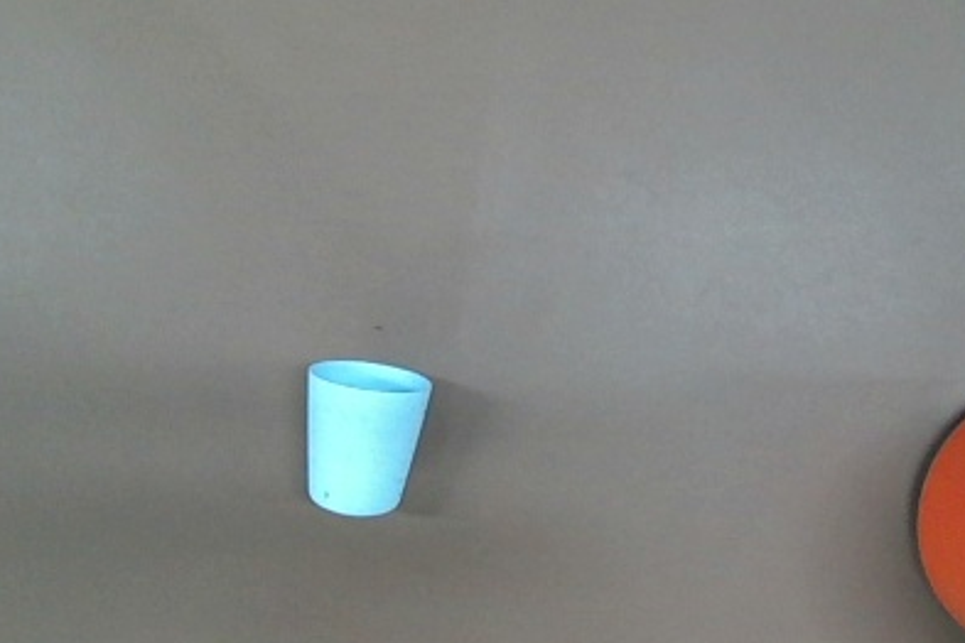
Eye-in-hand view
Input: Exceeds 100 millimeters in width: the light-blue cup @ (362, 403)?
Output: no
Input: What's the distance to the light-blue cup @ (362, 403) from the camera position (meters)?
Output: 0.559 meters
